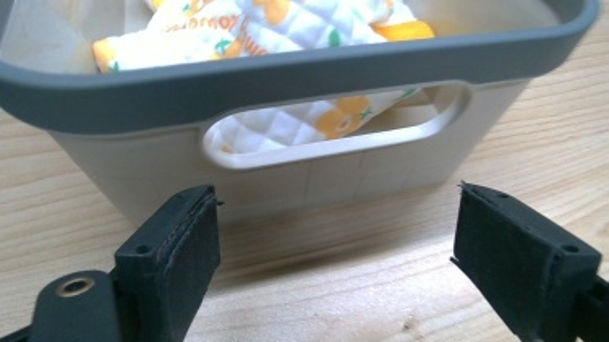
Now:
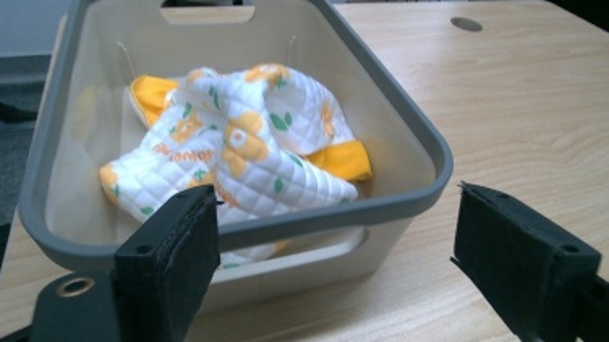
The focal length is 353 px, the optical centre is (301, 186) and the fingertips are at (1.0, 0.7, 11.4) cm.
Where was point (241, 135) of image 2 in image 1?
out of view
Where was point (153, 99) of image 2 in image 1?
out of view
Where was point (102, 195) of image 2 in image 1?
[98, 73]
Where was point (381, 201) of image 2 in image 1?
[497, 38]
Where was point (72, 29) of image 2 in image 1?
out of view
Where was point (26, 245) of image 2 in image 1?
[14, 145]
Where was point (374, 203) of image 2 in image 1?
[489, 39]
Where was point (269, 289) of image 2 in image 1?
[317, 191]
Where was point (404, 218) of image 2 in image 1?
[521, 78]
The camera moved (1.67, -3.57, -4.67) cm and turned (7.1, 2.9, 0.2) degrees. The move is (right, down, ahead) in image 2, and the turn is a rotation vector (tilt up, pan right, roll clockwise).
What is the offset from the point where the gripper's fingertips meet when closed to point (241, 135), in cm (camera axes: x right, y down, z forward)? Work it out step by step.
Same point in image 1: out of view, so can't triangulate
Estimated depth ~ 17.3 cm
Right of the camera = (x - centre x) * depth / focal length = (241 - 301) * 17.3 / 353 = -2.9 cm
Down from the camera = (y - centre y) * depth / focal length = (135 - 186) * 17.3 / 353 = -2.5 cm
From the fingertips = (right, down, depth) - fingertips = (-2.9, -2.5, 17.3) - (1.0, 0.7, 11.4) = (-3.9, -3.2, 5.9) cm
Would the fingertips close on that exact spot? no
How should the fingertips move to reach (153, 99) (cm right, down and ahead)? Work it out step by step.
Same point in image 1: out of view, so can't triangulate
Estimated depth ~ 28.8 cm
Right of the camera ~ -12.2 cm
Down from the camera ~ -7.2 cm
From the fingertips = (right, down, depth) - fingertips = (-12.2, -7.2, 28.8) - (1.0, 0.7, 11.4) = (-13.2, -7.9, 17.4) cm
Would the fingertips close on that exact spot? no
